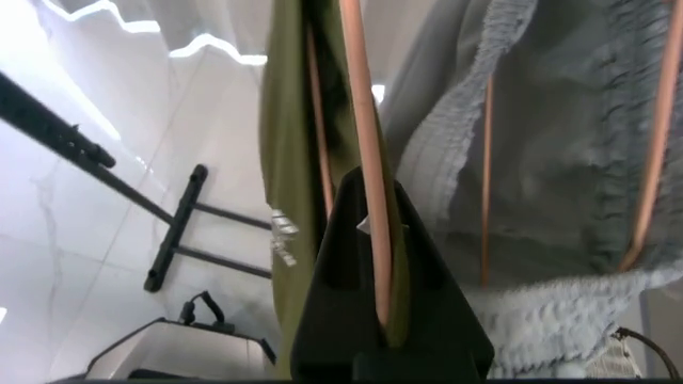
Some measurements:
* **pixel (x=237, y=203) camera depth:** 44.5 inches
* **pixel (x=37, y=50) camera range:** 47.1 inches
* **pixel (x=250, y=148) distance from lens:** 46.9 inches
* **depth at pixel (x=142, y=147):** 45.0 inches
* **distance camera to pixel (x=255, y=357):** 30.2 inches
